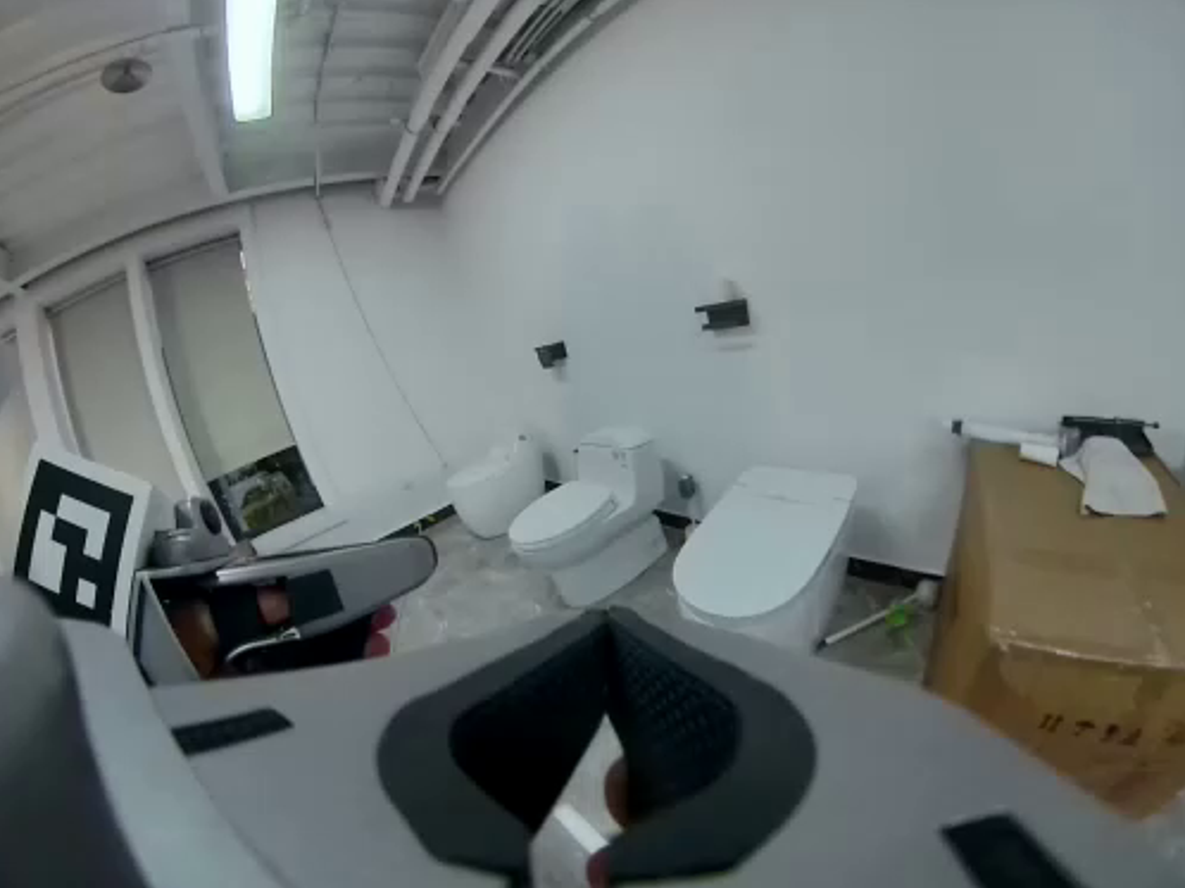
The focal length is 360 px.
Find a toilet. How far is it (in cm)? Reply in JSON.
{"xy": [591, 532], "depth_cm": 147.3}
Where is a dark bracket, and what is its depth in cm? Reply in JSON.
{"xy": [724, 317], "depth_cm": 124.4}
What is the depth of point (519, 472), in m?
2.36
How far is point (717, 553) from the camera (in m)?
0.92
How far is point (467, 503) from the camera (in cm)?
231.4
